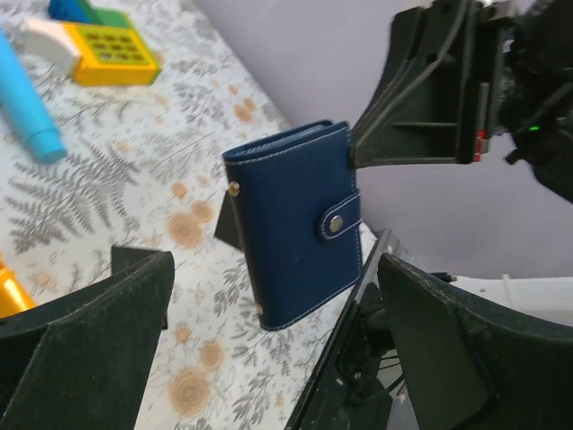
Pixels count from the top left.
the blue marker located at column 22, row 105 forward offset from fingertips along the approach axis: 20.1 centimeters
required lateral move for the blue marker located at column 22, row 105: left
